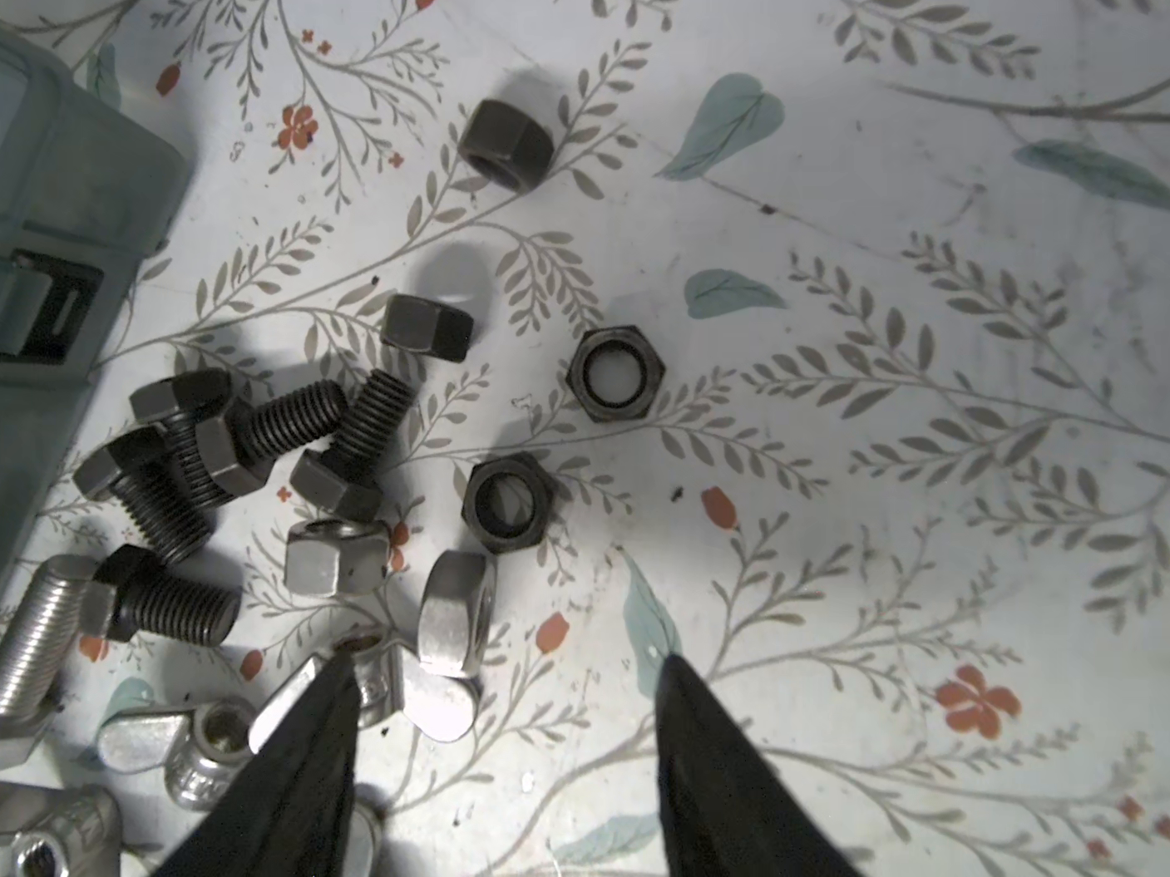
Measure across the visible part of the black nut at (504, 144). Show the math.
Real span ~ 2.1 cm
Endpoints: (469, 122), (546, 171)
Apparent span = sqrt((546 - 469)**2 + (171 - 122)**2) = 91 px
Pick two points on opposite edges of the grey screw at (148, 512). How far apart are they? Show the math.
Real span ~ 3.4 cm
Endpoints: (108, 442), (176, 561)
Apparent span = sqrt((176 - 108)**2 + (561 - 442)**2) = 137 px
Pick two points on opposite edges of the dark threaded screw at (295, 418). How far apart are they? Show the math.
Real span ~ 2.9 cm
Endpoints: (238, 445), (345, 396)
Apparent span = sqrt((345 - 238)**2 + (445 - 396)**2) = 118 px
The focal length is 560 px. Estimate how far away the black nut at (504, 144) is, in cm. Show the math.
Depth = focal length * real span / apparent span = 560 * 2.1 / 91 = 12.9 cm
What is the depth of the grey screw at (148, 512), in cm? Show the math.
Depth = focal length * real span / apparent span = 560 * 3.4 / 137 = 13.9 cm
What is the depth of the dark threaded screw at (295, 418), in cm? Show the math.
Depth = focal length * real span / apparent span = 560 * 2.9 / 118 = 13.8 cm
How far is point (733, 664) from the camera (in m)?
0.131
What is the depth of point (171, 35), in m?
0.173
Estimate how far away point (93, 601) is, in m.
0.142
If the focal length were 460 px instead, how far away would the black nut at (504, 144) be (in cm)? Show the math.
Depth = focal length * real span / apparent span = 460 * 2.1 / 91 = 10.6 cm
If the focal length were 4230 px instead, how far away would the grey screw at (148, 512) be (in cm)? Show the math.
Depth = focal length * real span / apparent span = 4230 * 3.4 / 137 = 105.0 cm
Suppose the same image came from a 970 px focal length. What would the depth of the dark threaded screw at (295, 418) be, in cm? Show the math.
Depth = focal length * real span / apparent span = 970 * 2.9 / 118 = 23.8 cm
